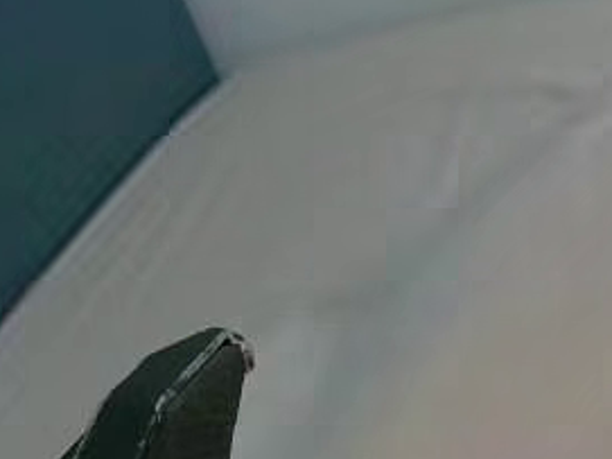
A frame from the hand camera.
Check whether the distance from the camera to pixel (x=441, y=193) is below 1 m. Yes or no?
Yes
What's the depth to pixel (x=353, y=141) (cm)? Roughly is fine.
78 cm
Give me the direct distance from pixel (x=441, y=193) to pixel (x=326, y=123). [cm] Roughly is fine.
19 cm
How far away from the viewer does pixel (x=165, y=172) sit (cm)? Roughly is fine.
88 cm
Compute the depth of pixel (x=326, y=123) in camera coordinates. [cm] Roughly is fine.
82 cm
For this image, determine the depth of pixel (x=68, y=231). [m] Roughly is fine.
0.85 m
